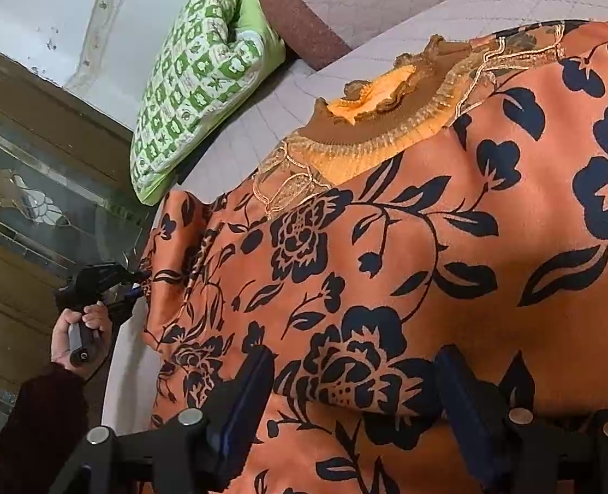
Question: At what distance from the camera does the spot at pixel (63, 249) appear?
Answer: 907 millimetres

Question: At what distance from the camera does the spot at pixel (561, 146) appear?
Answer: 99 millimetres

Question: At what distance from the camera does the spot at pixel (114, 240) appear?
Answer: 1038 millimetres

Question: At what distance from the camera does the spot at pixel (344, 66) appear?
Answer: 363 millimetres

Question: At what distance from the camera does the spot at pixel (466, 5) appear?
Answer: 240 millimetres

